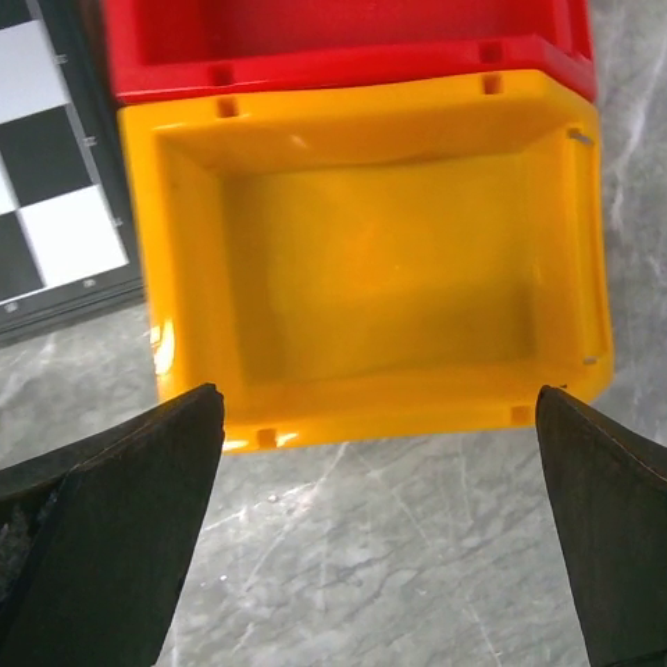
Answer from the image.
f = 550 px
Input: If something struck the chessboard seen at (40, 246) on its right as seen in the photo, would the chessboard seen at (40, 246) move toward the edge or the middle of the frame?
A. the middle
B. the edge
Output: B. the edge
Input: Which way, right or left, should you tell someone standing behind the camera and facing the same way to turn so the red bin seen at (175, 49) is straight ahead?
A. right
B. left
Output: B. left
